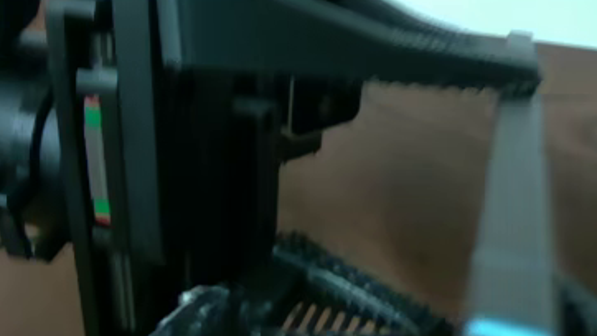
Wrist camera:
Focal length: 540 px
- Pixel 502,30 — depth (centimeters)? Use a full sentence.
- Pixel 502,30 lies at roughly 47.7cm from the camera.
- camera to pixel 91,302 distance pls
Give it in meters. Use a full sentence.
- The camera is separated from pixel 91,302 by 0.146m.
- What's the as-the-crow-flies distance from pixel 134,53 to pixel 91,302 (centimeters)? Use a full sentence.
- The distance from pixel 134,53 to pixel 91,302 is 7.1cm.
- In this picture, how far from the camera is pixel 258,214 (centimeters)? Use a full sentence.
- The z-distance from the camera to pixel 258,214 is 17.2cm.
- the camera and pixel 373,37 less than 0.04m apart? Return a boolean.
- false
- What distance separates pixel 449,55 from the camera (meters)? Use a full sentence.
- The range from the camera to pixel 449,55 is 0.103m.
